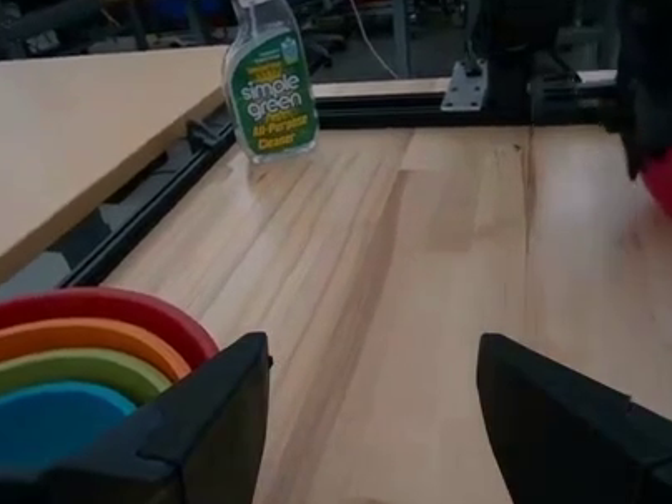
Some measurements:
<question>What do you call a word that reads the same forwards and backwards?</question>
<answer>A palindrome</answer>
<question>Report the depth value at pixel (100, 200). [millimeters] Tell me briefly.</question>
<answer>625mm, roughly.</answer>
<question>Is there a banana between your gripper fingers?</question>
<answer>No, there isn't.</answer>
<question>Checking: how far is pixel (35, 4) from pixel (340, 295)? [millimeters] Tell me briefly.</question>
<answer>Around 3972mm.</answer>
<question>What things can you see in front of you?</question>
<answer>Nested colourful bowls, a cleaner bottle, wooden tabletops, a metal bracket, a partly visible red object</answer>
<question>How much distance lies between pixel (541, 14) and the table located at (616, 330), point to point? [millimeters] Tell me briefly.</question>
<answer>About 372mm.</answer>
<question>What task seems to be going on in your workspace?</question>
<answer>It's not clear, but you may be about to handle the nested bowls or clean the table.</answer>
